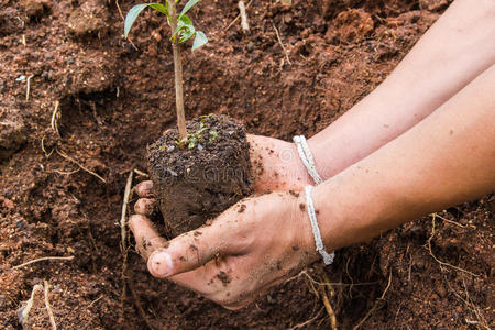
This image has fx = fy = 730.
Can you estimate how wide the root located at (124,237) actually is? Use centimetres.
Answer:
Roughly 0.5 centimeters.
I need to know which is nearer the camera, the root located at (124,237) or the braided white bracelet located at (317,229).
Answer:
The braided white bracelet.
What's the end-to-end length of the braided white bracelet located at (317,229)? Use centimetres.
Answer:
Roughly 6.1 centimeters.
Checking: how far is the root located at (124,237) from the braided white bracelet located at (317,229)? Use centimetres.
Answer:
Roughly 19.7 centimeters.
